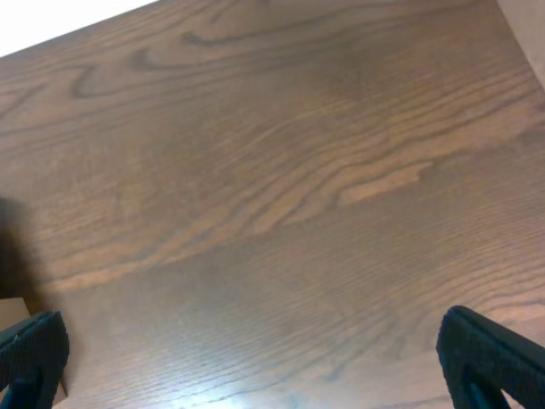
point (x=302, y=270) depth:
16.9 inches
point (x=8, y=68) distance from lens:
19.2 inches
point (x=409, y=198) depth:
17.3 inches
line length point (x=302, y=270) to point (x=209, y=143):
7.6 inches
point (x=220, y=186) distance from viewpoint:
17.7 inches
